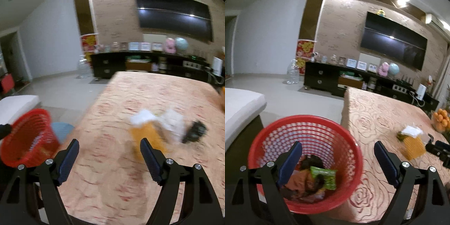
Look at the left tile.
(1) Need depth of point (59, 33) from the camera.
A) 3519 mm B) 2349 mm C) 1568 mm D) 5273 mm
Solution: C
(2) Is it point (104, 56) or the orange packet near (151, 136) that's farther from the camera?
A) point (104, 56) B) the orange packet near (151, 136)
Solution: A
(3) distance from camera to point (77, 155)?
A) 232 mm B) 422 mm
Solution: A
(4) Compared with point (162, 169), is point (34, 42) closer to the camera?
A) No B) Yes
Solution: A
